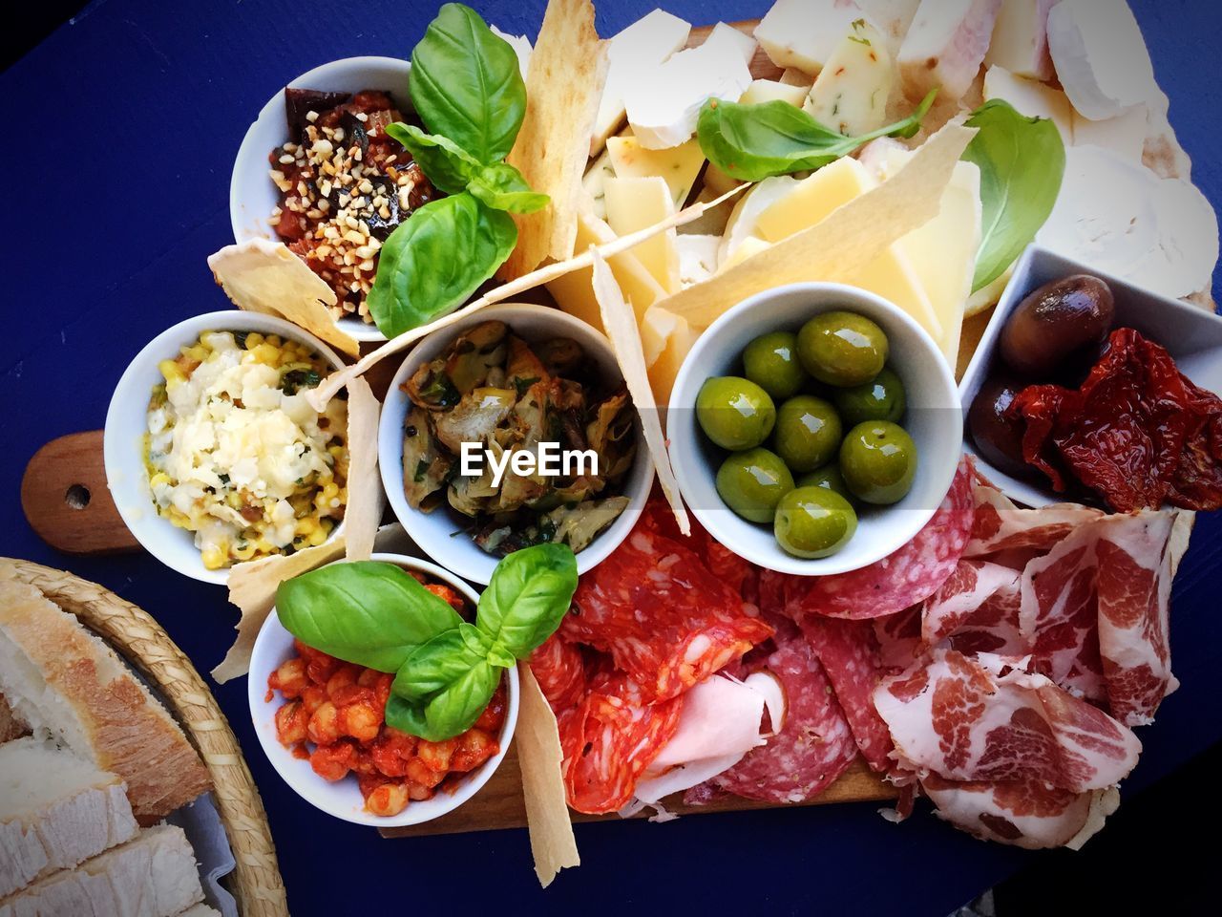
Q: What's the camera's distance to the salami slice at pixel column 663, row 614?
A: Around 437 millimeters.
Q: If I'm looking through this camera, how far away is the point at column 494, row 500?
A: Around 408 millimeters.
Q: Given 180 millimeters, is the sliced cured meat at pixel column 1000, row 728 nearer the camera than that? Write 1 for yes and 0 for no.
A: 0
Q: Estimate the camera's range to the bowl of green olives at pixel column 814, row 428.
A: Around 393 millimeters.
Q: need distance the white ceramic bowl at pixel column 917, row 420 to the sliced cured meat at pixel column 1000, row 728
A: Around 120 millimeters.
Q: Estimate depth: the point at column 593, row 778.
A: Around 430 millimeters.
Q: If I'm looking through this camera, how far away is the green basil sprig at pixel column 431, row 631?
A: Around 390 millimeters.
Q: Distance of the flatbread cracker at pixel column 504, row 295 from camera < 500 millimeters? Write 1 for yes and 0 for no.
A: 1
